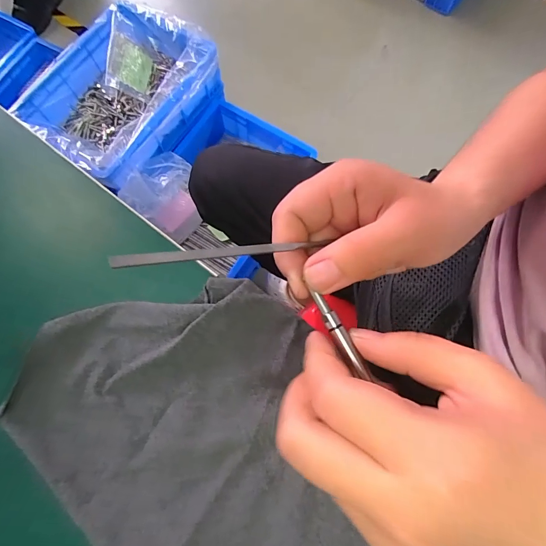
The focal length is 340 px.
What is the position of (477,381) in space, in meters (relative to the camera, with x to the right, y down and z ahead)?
(0.077, 0.041, 0.131)

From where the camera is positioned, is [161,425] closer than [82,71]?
Yes

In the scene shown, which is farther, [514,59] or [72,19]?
[514,59]

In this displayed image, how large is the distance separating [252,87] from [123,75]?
0.77 metres

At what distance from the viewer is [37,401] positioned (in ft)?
0.59

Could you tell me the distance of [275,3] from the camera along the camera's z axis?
1.20 metres

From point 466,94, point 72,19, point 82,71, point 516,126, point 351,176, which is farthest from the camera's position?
point 466,94

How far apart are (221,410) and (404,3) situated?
1.50m

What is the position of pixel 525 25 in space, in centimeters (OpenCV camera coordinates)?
(89.0, -87.5, 121.1)

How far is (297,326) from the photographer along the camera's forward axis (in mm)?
192

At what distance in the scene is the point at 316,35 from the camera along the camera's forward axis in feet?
4.22

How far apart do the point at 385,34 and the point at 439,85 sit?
0.33m

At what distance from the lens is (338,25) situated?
125.7 centimetres

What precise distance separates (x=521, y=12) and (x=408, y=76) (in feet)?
1.28

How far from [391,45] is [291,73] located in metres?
0.39

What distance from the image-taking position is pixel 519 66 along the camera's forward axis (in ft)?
4.37

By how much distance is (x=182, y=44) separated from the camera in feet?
2.56

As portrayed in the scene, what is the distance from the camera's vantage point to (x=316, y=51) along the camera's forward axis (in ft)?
4.37

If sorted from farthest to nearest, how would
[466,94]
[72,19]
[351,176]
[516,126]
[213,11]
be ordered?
[466,94] > [213,11] > [72,19] > [516,126] > [351,176]

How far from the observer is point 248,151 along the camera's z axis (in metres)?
0.50

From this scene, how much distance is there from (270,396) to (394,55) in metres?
1.54

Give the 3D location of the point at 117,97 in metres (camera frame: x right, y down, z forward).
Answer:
(-0.361, -0.408, 0.781)

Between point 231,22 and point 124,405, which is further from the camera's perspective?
point 231,22
